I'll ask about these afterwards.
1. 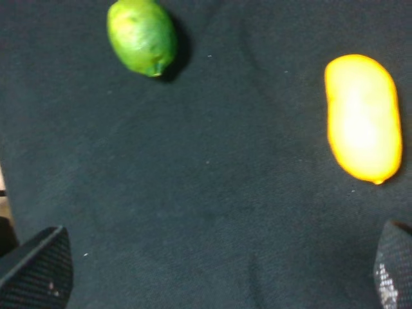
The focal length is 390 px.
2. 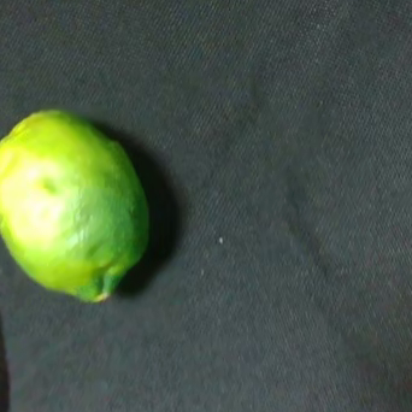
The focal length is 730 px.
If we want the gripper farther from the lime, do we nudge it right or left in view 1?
right
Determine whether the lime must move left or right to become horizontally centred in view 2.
right
